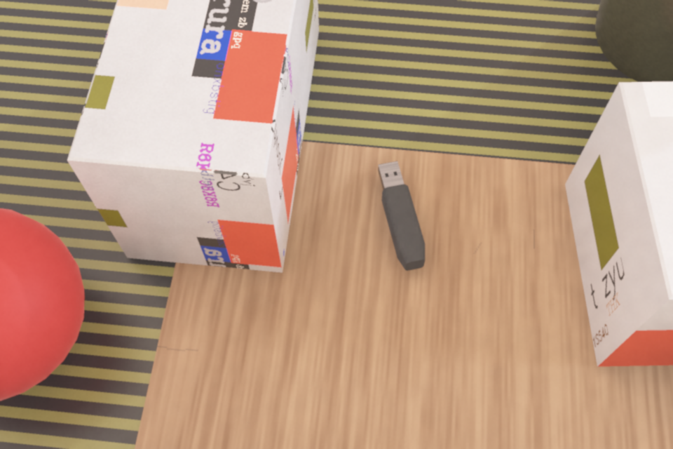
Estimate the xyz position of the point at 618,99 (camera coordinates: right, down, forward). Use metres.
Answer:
(0.093, -0.041, 0.248)

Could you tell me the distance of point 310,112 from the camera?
0.325 metres

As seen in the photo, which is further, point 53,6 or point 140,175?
point 53,6

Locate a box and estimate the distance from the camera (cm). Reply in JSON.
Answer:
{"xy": [199, 128], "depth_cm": 23.3}

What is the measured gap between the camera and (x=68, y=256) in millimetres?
255

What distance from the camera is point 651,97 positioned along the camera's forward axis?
0.799ft

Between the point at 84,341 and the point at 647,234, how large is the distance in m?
0.199

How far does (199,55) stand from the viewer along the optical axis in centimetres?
24.6

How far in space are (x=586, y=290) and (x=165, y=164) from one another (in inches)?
6.38

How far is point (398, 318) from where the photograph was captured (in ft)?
0.926

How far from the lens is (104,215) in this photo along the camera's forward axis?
262 mm

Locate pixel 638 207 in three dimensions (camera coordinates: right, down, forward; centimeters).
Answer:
(9.4, -0.5, 23.3)

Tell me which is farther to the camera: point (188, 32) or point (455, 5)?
point (455, 5)

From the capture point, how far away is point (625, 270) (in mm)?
244

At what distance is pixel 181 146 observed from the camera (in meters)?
0.230

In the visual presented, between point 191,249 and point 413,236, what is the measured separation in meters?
0.084

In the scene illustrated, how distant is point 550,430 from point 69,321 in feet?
0.553
